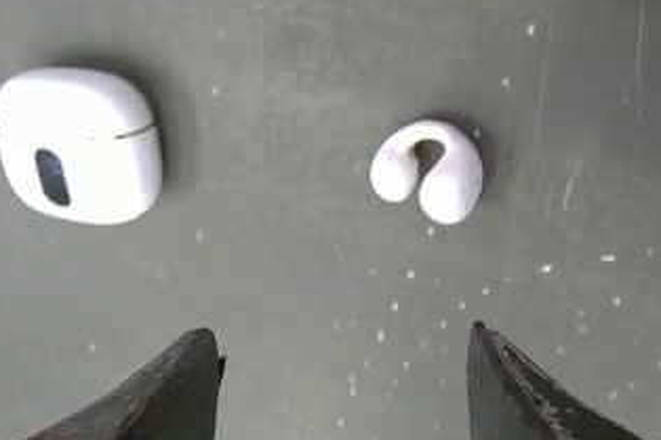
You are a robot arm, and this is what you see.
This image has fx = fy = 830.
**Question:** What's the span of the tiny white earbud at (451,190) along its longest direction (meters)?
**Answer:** 0.027 meters.

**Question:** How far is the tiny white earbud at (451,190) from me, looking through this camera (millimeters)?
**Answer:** 195 millimeters.

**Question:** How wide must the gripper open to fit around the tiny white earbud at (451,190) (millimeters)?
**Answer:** 18 millimeters.

